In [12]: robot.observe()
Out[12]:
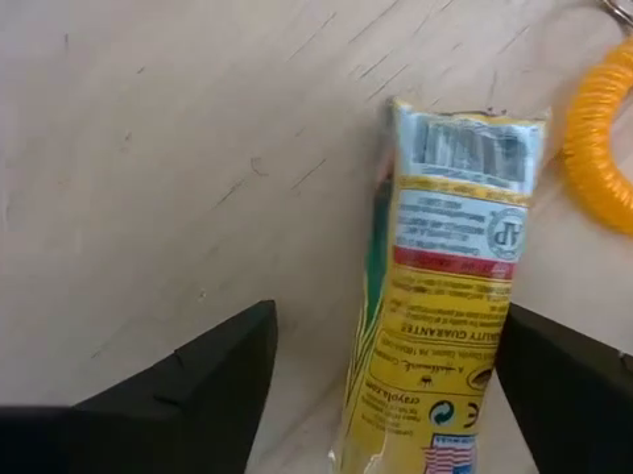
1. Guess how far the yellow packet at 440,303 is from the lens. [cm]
8.4
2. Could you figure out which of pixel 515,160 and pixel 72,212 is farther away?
pixel 72,212
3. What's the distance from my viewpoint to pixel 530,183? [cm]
8.4
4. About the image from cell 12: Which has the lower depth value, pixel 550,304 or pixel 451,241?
pixel 451,241
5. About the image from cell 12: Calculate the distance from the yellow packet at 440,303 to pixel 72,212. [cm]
8.8
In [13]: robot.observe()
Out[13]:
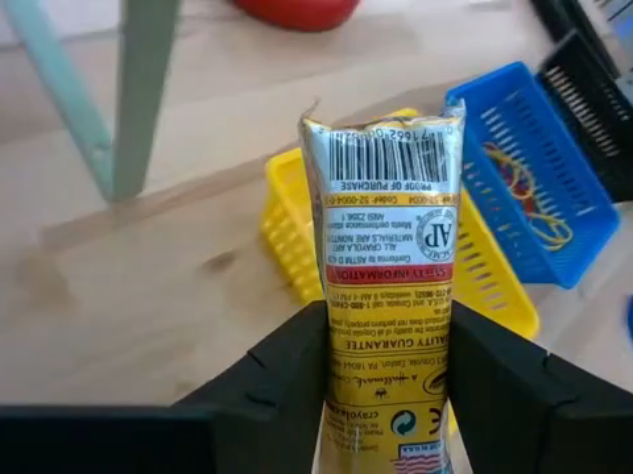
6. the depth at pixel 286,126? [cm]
27.6
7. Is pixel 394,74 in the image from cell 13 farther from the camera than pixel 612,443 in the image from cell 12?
yes
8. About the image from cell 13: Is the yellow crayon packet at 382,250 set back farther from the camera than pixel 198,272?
no
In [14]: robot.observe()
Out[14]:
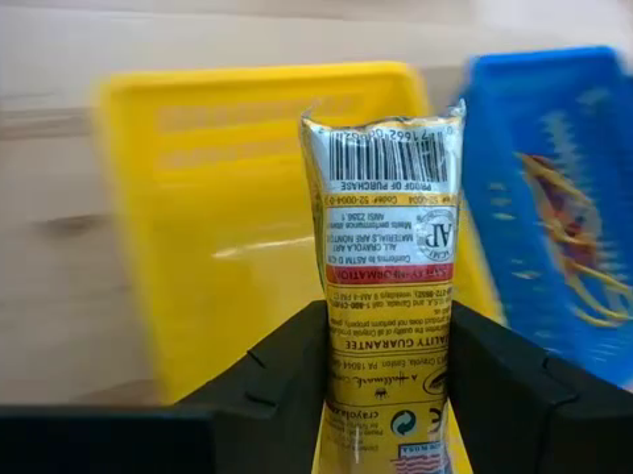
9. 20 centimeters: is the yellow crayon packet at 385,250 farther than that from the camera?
no
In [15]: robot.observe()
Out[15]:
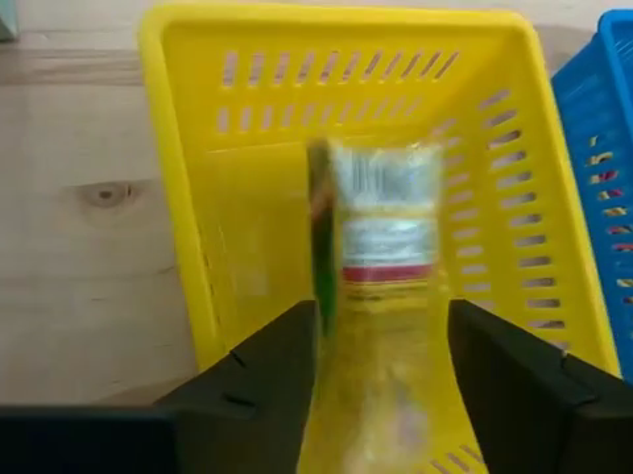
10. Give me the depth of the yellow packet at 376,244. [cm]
10.3
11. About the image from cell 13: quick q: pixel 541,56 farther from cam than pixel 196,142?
yes
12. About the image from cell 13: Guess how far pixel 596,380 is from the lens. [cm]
6.2
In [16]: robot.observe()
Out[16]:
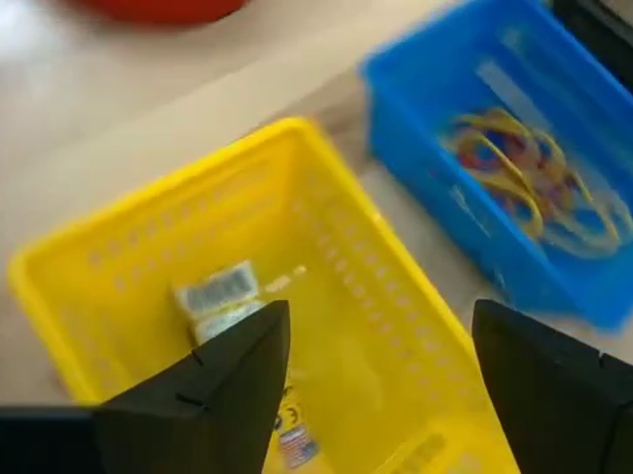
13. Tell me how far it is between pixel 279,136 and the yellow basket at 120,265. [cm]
7.5
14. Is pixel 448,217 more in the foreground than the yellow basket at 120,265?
no
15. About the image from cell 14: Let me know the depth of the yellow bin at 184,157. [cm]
15.9
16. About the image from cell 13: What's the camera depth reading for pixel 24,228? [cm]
19.5
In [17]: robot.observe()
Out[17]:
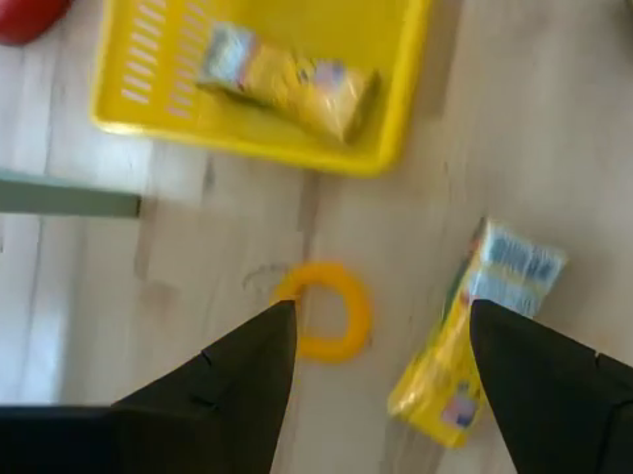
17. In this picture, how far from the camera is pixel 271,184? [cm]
23.0
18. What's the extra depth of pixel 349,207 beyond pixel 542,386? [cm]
13.8
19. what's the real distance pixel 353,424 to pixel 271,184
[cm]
12.9
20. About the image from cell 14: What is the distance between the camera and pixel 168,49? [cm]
19.1
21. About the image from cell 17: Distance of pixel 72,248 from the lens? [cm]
29.7
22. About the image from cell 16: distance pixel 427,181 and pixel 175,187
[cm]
11.0
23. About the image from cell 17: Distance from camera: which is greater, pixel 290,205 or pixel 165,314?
pixel 165,314
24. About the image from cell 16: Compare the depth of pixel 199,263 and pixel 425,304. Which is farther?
pixel 199,263
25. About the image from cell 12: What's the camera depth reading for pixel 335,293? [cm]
10.5
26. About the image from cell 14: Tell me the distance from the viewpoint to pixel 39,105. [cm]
16.8
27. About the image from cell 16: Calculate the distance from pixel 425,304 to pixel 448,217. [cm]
6.7
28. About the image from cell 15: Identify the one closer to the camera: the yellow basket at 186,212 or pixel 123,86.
yellow basket at 186,212
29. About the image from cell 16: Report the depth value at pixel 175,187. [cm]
15.0
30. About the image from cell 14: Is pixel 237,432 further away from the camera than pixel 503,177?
no
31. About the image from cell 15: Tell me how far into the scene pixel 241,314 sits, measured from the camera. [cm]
14.0
